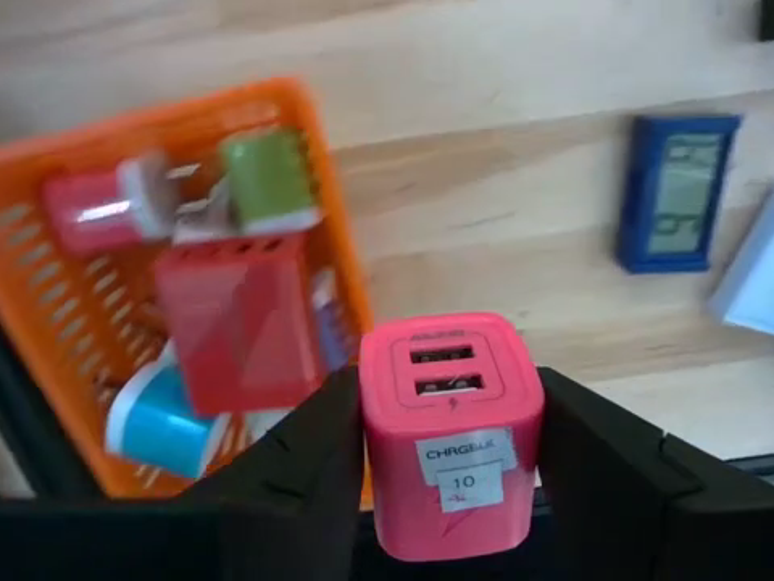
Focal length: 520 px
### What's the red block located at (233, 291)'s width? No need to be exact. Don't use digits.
four centimetres

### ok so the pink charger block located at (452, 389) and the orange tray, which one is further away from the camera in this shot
the orange tray

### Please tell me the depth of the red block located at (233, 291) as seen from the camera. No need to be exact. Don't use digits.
fifteen centimetres

